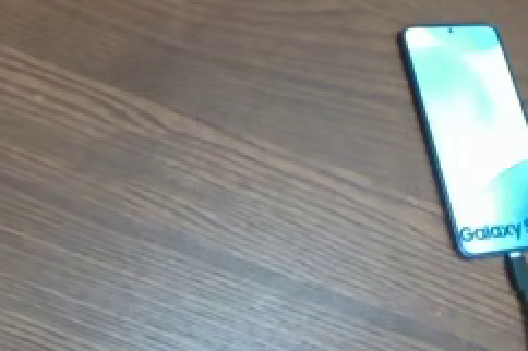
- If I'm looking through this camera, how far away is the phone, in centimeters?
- Looking through the camera, the phone is about 44.8 centimetres away.
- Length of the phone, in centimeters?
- The true length of the phone, not its pixel size, is 15.7 centimetres.
